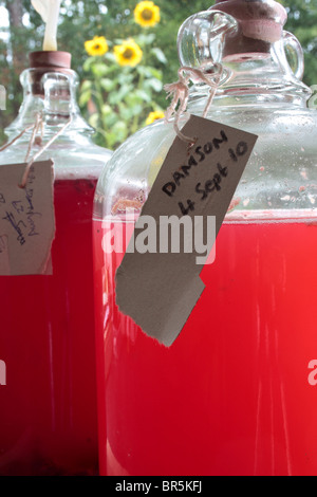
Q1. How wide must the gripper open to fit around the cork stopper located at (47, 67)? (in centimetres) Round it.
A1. 3

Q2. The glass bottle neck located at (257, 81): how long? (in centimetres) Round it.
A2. 7

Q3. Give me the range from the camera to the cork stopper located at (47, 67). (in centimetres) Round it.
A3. 63

